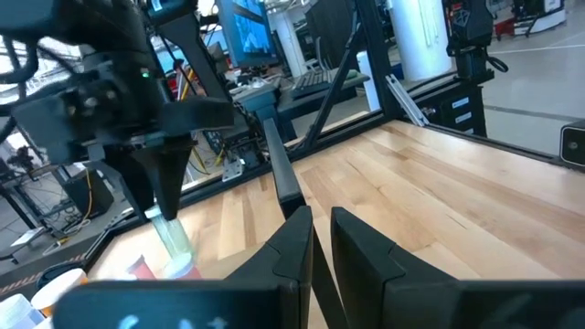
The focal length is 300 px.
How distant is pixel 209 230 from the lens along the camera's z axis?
0.531 m

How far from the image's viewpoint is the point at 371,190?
1.496 feet

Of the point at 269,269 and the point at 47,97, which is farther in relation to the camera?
the point at 47,97

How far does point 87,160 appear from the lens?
0.276m

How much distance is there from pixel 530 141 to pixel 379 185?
2.108 metres

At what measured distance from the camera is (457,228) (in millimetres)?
322

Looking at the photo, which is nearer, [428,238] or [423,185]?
[428,238]

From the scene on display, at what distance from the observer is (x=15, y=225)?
342.7cm

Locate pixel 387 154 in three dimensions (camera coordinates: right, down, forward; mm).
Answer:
(173, -24, 555)

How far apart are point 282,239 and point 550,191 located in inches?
14.86

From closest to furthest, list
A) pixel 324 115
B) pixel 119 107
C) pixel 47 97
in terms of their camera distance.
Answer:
pixel 47 97, pixel 119 107, pixel 324 115

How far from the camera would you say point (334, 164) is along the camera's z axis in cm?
59.5

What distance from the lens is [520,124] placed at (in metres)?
2.214

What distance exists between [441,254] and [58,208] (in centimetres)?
439.9

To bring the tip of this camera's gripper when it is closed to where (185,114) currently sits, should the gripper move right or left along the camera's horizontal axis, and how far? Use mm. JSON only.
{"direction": "left", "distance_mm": 98}

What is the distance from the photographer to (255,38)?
1.197m

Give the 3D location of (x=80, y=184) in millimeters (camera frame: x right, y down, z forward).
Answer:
(-2521, 194, 3449)

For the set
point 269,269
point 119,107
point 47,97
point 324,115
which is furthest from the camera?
point 324,115

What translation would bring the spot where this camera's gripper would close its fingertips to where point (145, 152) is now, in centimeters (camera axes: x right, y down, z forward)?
(-14.4, -3.3, 15.5)

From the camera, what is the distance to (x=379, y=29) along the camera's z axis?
655mm

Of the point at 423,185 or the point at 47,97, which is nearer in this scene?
the point at 47,97

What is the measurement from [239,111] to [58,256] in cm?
328.8

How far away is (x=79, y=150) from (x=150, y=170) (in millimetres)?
65

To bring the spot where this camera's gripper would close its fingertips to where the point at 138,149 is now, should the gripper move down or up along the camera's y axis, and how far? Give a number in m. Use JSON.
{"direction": "up", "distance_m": 0.036}

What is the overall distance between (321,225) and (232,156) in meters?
0.397

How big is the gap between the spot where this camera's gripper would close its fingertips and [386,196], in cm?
34.3

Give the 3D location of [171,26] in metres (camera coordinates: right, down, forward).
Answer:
(-0.216, -0.246, 0.512)
